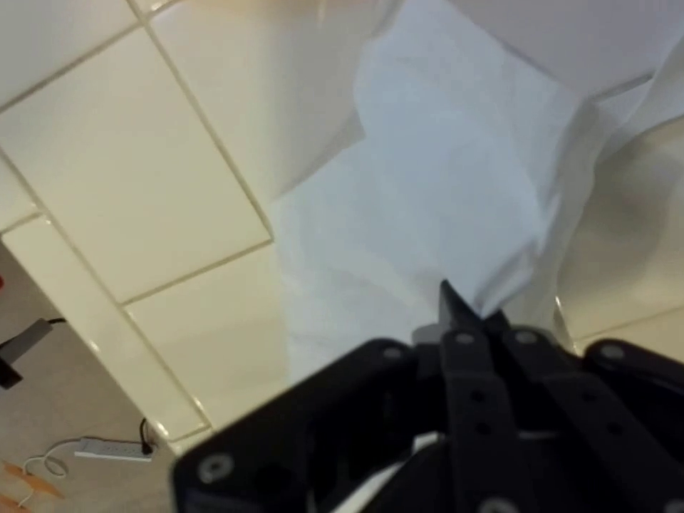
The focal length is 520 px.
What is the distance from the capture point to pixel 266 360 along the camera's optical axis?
0.971ft

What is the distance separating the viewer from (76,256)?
285 mm

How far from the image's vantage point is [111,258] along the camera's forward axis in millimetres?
282

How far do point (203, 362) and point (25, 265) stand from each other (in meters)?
0.107

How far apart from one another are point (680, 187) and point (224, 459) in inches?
8.56

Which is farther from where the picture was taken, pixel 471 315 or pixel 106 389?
pixel 106 389

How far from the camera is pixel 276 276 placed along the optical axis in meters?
0.270

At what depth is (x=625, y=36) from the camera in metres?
0.196

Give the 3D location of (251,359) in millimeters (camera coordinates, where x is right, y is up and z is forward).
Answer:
(-50, -58, 297)

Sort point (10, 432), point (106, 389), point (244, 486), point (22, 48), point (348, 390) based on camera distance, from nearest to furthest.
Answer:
point (244, 486)
point (348, 390)
point (22, 48)
point (106, 389)
point (10, 432)

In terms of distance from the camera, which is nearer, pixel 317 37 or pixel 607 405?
pixel 607 405

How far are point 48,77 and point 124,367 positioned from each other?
162 mm

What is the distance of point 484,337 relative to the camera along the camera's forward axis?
0.127 metres

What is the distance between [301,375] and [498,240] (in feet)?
0.562

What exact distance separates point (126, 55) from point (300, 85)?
0.252 ft

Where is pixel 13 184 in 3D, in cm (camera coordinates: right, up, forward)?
(-16.3, 3.6, 27.2)

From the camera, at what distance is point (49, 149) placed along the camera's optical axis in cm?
26.0

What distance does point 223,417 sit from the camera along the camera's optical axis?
0.320 metres

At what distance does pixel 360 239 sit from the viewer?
238 millimetres

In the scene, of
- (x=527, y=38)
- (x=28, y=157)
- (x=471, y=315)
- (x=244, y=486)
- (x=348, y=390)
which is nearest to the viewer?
(x=244, y=486)

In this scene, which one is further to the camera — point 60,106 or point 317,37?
point 60,106

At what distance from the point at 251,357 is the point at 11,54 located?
0.183 m

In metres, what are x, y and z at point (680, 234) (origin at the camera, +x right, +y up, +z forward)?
(0.151, 0.010, 0.224)
